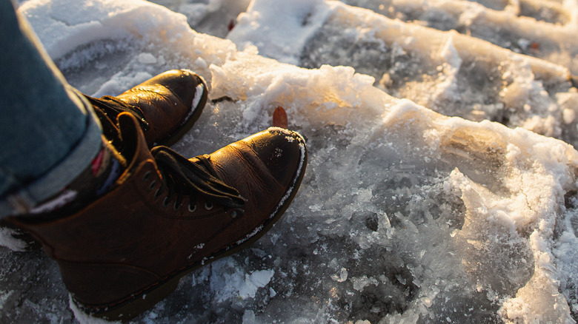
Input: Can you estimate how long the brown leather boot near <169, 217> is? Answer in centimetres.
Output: 26.8 cm
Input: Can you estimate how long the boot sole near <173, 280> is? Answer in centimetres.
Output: 26.6 cm
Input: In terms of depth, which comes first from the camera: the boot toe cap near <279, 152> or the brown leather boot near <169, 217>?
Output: The brown leather boot
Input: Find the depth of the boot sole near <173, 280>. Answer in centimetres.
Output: 42.8 cm
